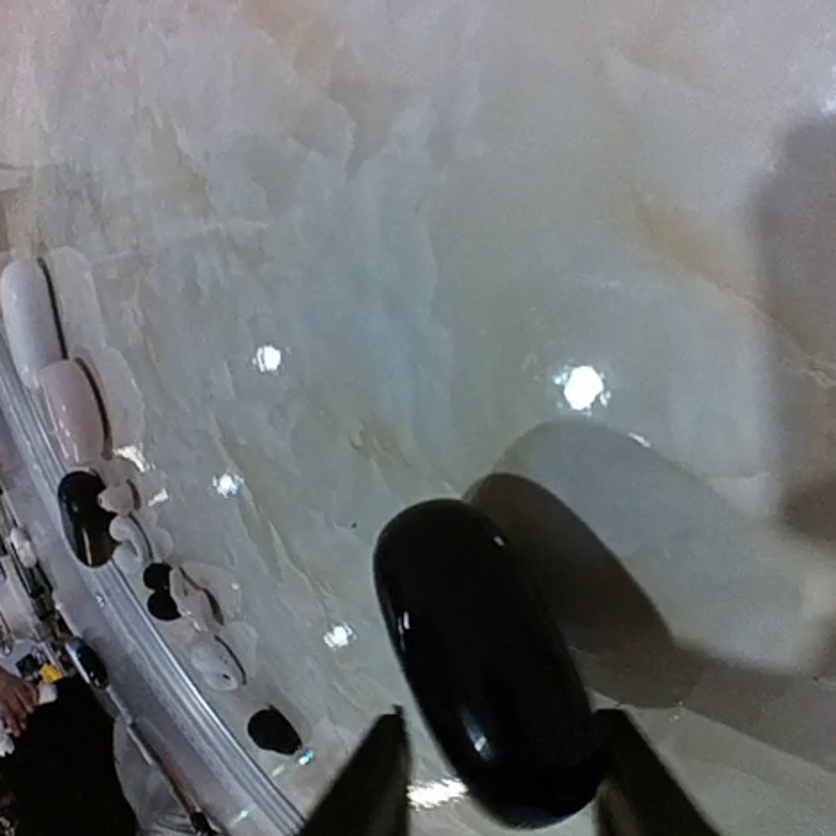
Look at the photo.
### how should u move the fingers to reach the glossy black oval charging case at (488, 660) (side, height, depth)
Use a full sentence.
Relative to the jaws and in their own frame, the glossy black oval charging case at (488, 660) is 0.1 inches to the left, 0.9 inches up and 0.0 inches back.

